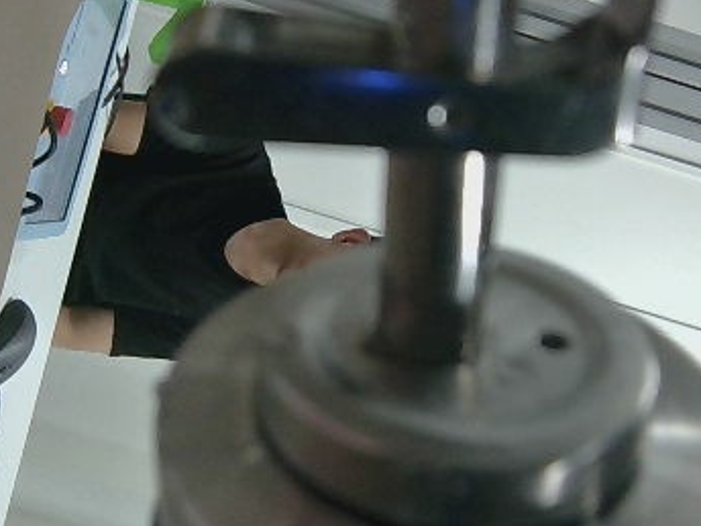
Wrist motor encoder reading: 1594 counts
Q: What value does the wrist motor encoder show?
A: The wrist motor encoder shows 1594 counts.
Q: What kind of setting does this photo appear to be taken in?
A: An indoor room, like a lab or workshop
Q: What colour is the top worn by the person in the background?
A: Black
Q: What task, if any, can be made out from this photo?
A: No clear task can be made out
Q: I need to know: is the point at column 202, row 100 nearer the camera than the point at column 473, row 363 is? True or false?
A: True.
